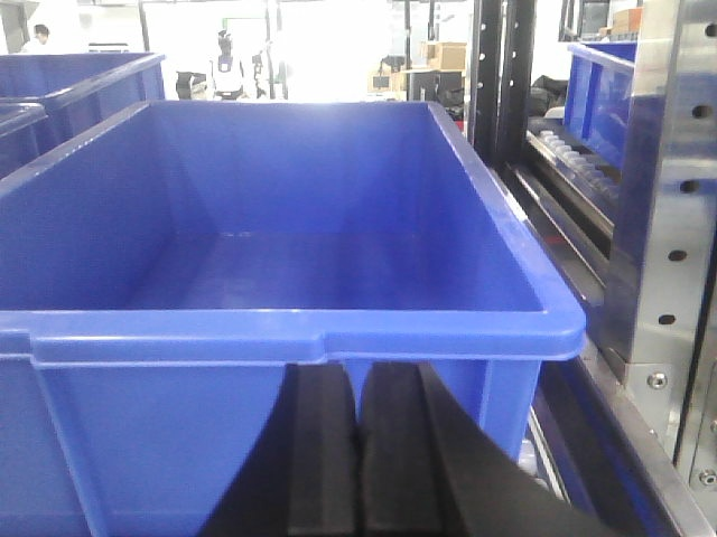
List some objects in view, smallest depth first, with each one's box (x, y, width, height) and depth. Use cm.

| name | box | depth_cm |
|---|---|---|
| perforated metal post | [600, 0, 117, 455] | 38.1 |
| blue plastic bin | [0, 104, 47, 75] | 59.4 |
| blue plastic bin | [0, 102, 585, 435] | 62.4 |
| blue plastic bin | [0, 53, 165, 99] | 73.4 |
| blue plastic bin | [565, 43, 71, 125] | 96.3 |
| perforated metal post | [468, 0, 34, 164] | 96.7 |
| perforated metal post | [494, 0, 42, 168] | 98.4 |

